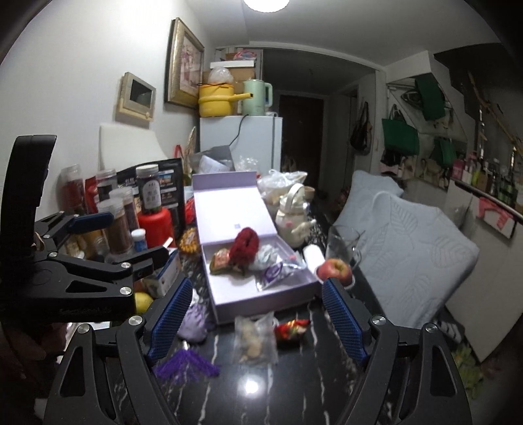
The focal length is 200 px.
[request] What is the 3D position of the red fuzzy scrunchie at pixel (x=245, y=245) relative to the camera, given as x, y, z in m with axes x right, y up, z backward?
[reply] [-0.029, -0.055, -0.492]
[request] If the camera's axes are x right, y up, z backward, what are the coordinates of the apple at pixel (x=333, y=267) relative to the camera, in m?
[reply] [0.162, -0.096, -0.404]
